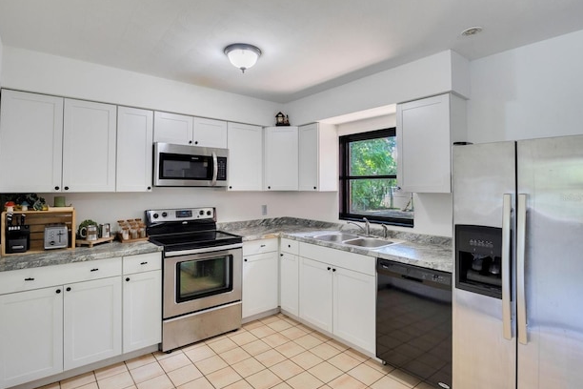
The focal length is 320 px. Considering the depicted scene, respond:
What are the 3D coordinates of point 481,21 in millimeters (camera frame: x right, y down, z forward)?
(1204, -1096, 2056)

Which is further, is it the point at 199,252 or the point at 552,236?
the point at 199,252

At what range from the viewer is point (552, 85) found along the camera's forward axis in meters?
2.32

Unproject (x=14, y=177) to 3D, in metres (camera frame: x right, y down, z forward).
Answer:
(-2.10, -0.13, 2.42)

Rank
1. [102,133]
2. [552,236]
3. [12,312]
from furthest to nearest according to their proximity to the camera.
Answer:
1. [102,133]
2. [12,312]
3. [552,236]

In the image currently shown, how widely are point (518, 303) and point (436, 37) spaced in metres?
1.78

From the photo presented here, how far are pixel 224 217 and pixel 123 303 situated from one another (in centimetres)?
151

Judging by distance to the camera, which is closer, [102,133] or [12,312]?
[12,312]

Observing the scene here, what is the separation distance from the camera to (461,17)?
6.59 ft

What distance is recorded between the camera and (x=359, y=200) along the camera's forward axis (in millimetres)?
3683

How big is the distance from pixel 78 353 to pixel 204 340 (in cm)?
100

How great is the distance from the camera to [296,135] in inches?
152

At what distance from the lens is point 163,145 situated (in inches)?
120

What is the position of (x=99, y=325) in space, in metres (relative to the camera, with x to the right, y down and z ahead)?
(-1.46, 1.00, 2.43)

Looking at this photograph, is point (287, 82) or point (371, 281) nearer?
point (371, 281)

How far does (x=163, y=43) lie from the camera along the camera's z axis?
7.73 feet

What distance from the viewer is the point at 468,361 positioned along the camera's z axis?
6.41 feet

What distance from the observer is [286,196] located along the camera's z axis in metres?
4.32

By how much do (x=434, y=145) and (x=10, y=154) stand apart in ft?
10.7

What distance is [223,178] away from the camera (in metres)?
3.48

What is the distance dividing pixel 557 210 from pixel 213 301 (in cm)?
266

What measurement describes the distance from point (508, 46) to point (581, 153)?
1247mm

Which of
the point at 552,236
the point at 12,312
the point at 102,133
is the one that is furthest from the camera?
the point at 102,133
